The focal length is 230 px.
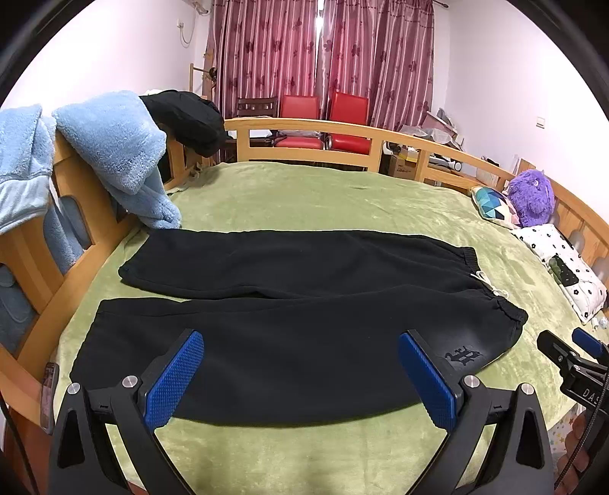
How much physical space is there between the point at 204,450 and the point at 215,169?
3.622 feet

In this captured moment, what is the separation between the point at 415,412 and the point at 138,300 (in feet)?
1.754

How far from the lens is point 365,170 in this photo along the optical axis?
43.80 inches

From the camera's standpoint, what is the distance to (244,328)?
36.9 cm

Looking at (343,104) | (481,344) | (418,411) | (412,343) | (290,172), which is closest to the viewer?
(412,343)

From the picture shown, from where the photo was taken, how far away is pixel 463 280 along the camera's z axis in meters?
0.469

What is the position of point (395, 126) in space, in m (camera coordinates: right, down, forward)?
(1.038, -1.511, 2.087)

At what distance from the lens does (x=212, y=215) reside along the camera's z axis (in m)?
0.692

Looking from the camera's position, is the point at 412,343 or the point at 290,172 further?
the point at 290,172

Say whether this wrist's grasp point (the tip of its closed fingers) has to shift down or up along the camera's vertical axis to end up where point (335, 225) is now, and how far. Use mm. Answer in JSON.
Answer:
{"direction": "up", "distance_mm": 148}

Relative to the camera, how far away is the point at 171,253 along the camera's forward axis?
50.7cm

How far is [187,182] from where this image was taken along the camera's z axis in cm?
90.1

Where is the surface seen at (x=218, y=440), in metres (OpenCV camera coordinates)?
(-0.107, 0.228, 0.227)

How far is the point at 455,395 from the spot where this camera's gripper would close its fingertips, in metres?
0.090

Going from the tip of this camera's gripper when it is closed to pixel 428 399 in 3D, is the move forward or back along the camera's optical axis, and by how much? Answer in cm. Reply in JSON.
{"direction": "back", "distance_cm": 5.7}

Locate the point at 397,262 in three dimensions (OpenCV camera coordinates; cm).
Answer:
(23.6, -0.4, 53.6)

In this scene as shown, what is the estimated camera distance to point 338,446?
0.235m

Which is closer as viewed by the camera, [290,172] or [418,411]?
[418,411]

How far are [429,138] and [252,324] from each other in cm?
214.3

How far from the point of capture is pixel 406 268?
1.709 ft

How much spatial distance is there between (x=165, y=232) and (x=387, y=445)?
2.219 feet

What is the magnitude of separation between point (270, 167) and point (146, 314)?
876mm

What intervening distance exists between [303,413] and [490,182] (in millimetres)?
1791

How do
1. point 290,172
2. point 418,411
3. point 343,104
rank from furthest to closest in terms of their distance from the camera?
point 343,104, point 290,172, point 418,411

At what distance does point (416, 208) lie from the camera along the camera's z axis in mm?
854

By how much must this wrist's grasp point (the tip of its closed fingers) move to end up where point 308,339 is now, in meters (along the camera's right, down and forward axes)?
(0.013, 0.085, 0.230)

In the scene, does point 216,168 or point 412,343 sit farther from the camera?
point 216,168
